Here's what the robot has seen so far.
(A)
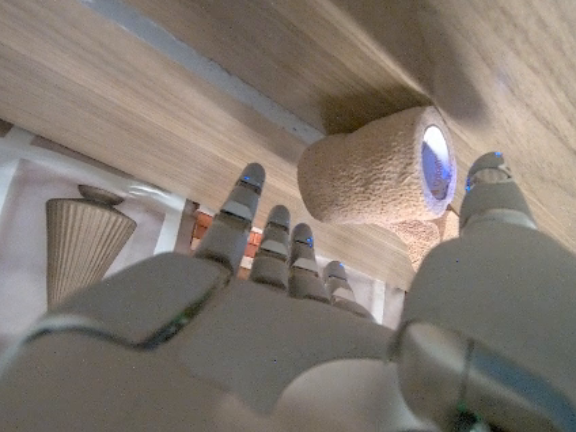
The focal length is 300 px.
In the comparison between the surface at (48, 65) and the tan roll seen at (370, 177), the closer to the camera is the tan roll seen at (370, 177).
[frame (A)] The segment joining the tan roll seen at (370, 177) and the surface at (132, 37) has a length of 5.6 inches.
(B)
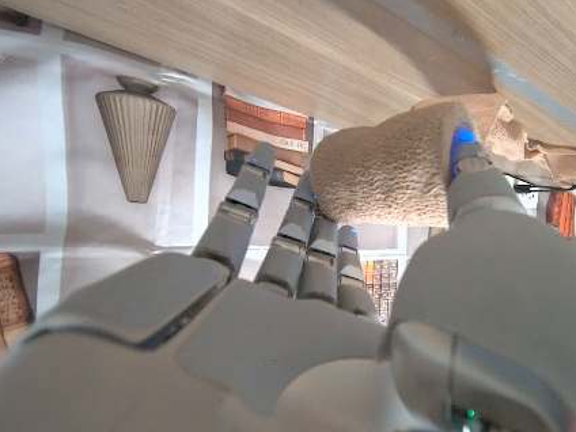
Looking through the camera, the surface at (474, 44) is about 9.5 inches away.
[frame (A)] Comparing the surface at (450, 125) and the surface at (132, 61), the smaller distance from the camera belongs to the surface at (450, 125).
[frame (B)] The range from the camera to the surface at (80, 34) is 15.7 inches.
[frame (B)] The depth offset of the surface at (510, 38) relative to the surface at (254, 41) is -4.0 inches.
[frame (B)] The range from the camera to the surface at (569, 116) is 12.0 inches.
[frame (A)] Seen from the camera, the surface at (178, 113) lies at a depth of 9.2 inches.
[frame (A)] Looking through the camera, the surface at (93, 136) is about 13.1 inches away.
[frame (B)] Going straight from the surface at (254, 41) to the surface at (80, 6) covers 6.4 inches.
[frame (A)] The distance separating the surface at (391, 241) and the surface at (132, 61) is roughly 10.5 inches.
